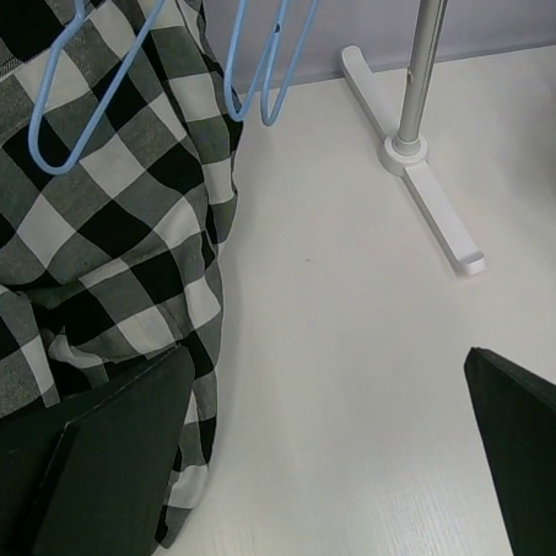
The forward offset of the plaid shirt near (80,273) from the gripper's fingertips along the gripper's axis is 17.7 cm.
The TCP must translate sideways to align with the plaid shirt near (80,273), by 20.3 cm to the left.
